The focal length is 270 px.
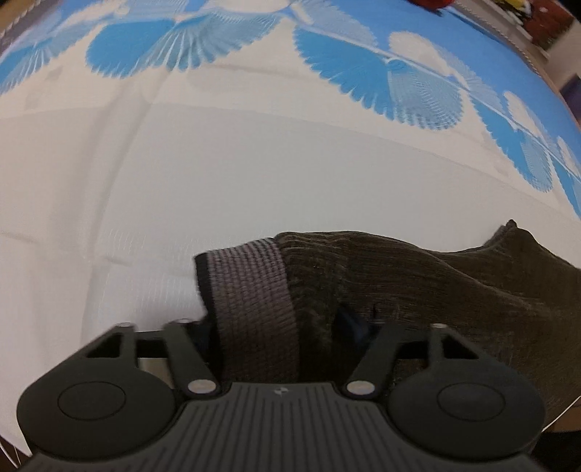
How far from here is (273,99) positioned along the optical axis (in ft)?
0.756

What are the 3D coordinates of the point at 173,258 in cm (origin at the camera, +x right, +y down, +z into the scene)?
(-7.4, 1.0, 17.2)

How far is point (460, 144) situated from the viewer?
26.8 centimetres

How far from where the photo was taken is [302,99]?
0.237 meters

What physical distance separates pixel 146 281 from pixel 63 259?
0.253ft

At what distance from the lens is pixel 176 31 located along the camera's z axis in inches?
9.82

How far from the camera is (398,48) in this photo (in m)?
0.320

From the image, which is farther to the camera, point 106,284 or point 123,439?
point 106,284

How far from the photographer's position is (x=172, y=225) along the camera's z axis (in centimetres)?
17.9

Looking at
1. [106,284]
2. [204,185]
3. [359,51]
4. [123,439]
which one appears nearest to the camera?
[123,439]

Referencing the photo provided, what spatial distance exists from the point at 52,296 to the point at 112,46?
0.315m

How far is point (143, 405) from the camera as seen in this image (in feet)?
0.159

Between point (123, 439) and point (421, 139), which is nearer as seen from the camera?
point (123, 439)

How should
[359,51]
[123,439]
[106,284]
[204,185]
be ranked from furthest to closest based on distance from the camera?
1. [359,51]
2. [204,185]
3. [106,284]
4. [123,439]

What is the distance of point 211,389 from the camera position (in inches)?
2.33

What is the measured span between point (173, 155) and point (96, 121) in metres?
0.102

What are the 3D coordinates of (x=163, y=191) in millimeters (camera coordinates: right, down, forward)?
(-89, -38, 185)

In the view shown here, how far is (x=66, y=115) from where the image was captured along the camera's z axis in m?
0.191

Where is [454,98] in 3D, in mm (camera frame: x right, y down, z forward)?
(258, -217, 304)

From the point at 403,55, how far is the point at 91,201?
448 mm

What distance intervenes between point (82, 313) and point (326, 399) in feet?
0.581

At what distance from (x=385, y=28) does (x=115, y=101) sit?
0.445 metres
